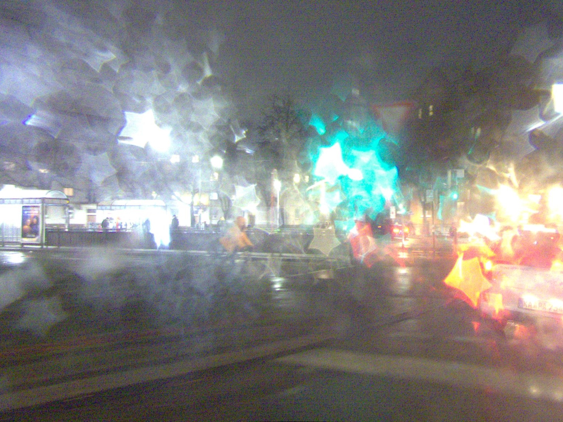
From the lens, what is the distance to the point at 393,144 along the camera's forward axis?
21.0 feet

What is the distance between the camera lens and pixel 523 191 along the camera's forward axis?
30.1 metres

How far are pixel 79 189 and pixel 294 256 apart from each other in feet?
170

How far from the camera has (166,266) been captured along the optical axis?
4.56 metres

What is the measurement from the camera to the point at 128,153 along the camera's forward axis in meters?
57.2

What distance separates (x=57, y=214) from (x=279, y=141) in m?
36.0

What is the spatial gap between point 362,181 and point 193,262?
3589 millimetres

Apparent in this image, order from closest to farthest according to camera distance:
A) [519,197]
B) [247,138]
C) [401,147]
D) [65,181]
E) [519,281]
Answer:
[519,281] < [401,147] < [519,197] < [247,138] < [65,181]

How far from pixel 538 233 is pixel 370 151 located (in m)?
3.10

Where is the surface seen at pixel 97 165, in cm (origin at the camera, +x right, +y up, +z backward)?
(-2845, 679, -5550)

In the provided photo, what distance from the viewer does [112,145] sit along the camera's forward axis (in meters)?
56.4

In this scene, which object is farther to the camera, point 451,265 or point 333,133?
point 451,265

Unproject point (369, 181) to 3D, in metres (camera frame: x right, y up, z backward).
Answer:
(1.69, 0.54, -6.53)

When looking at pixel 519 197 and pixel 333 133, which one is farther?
pixel 519 197

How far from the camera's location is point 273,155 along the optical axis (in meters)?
40.8

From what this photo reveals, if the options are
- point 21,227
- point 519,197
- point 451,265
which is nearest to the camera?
point 451,265

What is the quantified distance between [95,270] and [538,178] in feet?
116

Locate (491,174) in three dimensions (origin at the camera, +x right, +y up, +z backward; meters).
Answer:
(20.90, 3.46, -33.44)

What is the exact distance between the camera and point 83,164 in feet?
179

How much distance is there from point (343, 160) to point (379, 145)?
2.41 ft

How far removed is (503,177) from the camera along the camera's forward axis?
32.3 meters

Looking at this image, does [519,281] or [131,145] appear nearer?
[519,281]

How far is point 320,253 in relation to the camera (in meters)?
13.7
